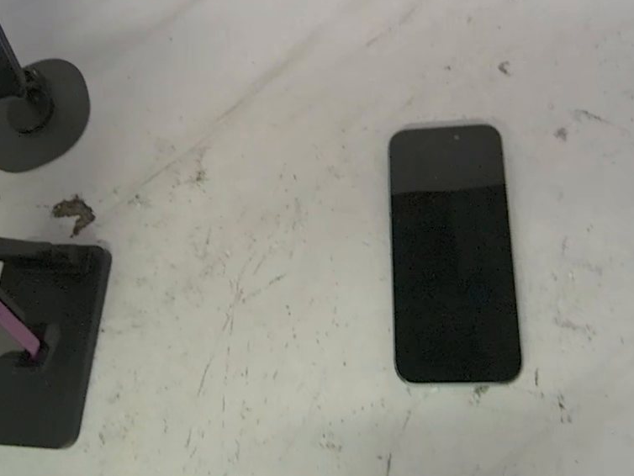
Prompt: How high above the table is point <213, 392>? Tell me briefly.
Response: Point <213, 392> is 0.0cm above the table.

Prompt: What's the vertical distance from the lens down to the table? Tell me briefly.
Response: The camera is 33.5cm above the table.

